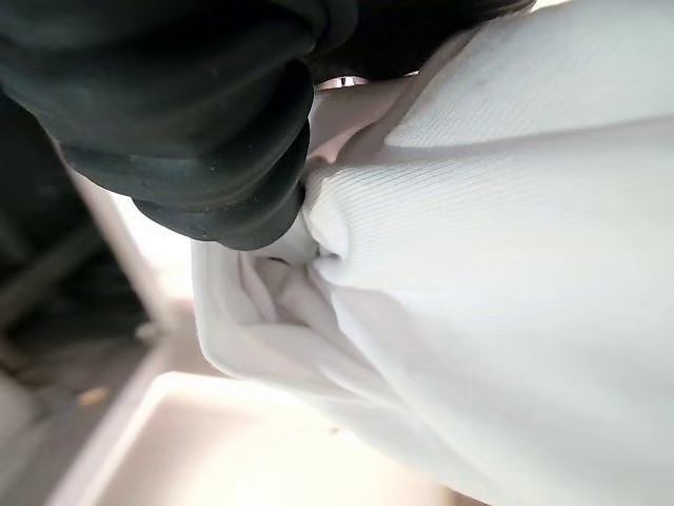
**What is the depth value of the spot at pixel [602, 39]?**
Around 6.3 centimetres.

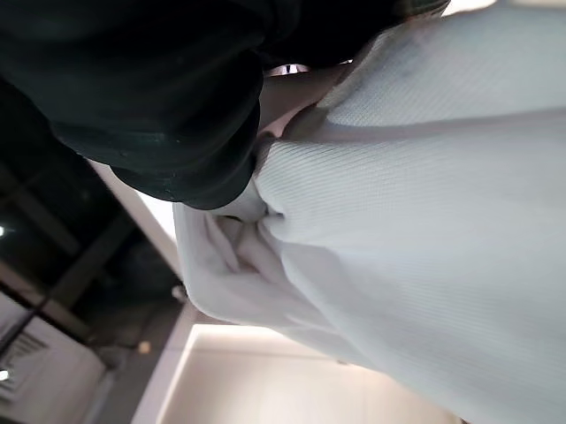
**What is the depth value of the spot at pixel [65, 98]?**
Around 4.2 centimetres.

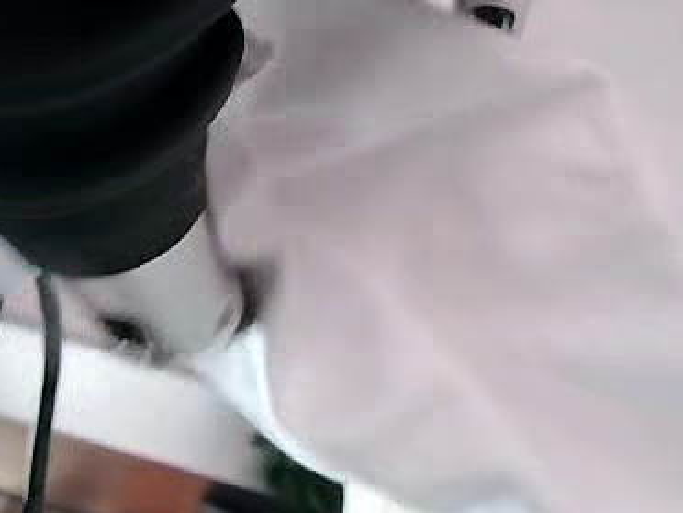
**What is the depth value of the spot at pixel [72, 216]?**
Around 6.3 centimetres.

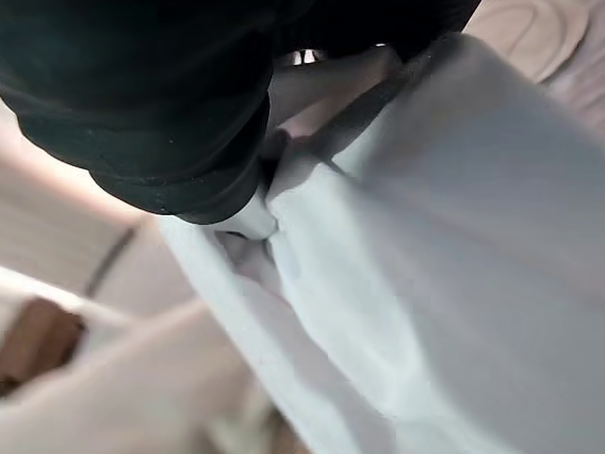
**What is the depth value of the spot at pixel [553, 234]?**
Around 8.8 centimetres.

